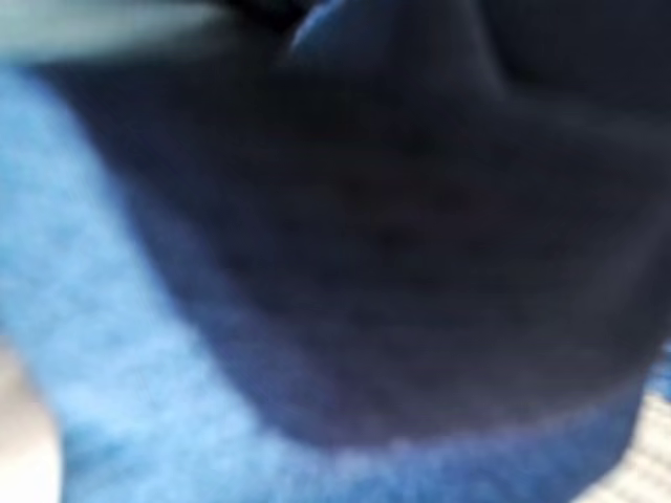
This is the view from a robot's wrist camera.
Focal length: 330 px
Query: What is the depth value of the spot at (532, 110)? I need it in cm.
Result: Depth: 7.4 cm.
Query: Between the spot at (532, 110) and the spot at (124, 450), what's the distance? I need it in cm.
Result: roughly 11.4 cm
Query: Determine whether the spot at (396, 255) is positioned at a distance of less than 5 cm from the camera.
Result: no
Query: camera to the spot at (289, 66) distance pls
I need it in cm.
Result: Looks like 6.0 cm.
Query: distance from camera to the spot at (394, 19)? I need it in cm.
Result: I'd estimate 7.2 cm.
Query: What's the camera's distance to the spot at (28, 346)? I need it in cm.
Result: The spot at (28, 346) sits about 6.2 cm away.
